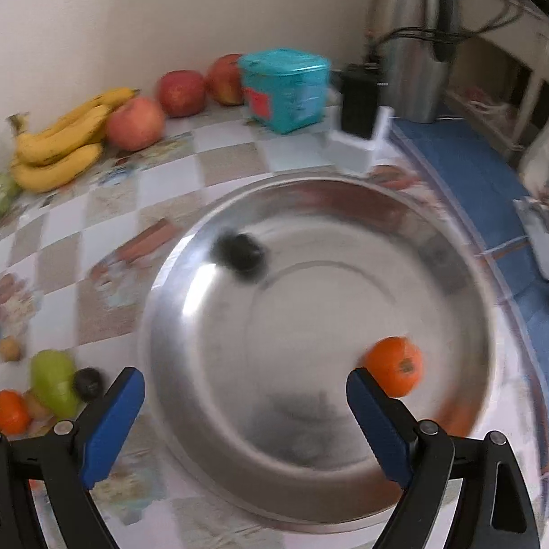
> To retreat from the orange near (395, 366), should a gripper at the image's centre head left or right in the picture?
Left.
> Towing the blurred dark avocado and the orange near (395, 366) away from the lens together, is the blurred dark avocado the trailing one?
No.
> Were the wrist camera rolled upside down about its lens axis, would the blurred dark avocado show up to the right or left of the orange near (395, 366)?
Right.
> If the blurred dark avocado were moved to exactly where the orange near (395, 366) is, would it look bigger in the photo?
Yes.
